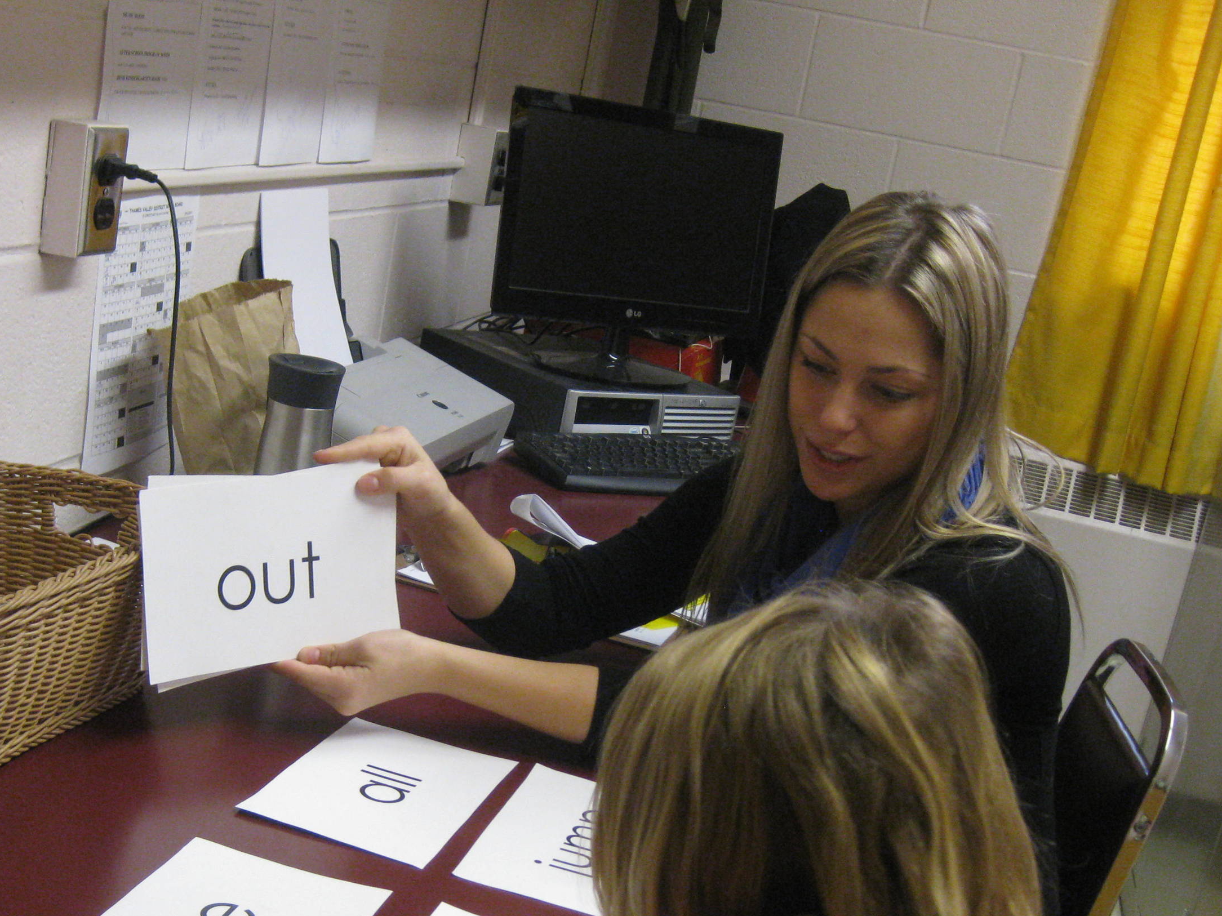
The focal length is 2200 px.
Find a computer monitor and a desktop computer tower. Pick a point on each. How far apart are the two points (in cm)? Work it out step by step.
Computer monitor: at (632, 223), depth ≈ 323.2 cm
Desktop computer tower: at (574, 392), depth ≈ 305.1 cm
Gap in the image plane ≈ 28.3 cm
Depth gap = 323.2 − 305.1 = 18.1 cm
Total distance = √(gap in the image plane² + depth gap²) = √(28.3² + 18.1²) = 33.6 cm
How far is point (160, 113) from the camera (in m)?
2.349
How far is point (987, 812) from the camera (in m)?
1.519
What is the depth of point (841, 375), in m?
2.089
